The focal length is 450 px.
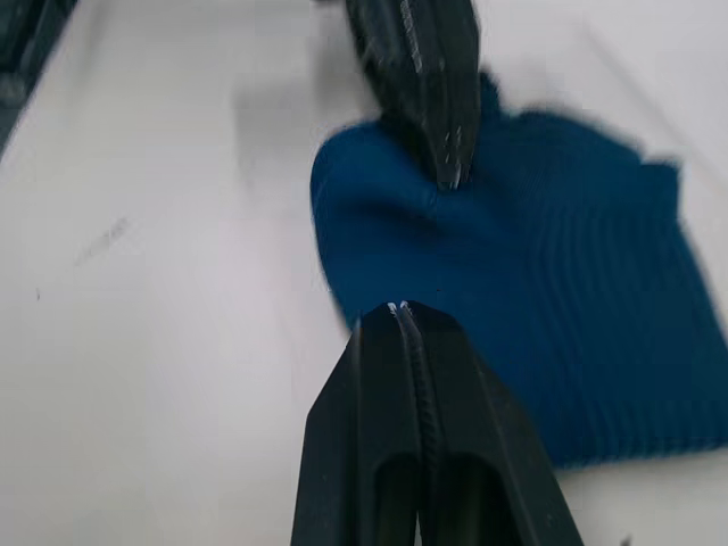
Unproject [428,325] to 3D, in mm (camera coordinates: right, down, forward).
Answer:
(11, 9, 76)

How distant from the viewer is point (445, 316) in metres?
0.082

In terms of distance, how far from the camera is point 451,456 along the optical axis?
0.057 meters

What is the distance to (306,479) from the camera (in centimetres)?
5.7

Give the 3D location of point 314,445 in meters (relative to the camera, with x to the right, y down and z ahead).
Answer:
(-0.007, 0.024, 0.061)

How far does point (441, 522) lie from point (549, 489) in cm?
1.5

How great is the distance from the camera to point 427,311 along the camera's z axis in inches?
3.27

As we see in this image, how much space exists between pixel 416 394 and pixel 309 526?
23 mm

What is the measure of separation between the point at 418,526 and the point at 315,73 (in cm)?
19.7

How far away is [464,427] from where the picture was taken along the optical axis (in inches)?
2.37

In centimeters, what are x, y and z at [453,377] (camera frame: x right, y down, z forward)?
(1.3, 1.6, 6.7)

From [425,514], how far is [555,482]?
18 millimetres

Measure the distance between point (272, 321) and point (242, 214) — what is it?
45mm

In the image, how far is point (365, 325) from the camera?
0.078 m

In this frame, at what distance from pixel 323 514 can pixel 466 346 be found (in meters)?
0.034

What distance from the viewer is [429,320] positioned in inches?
3.10

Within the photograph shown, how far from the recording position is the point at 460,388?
6.6 centimetres

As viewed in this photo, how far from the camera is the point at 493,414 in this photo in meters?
0.063
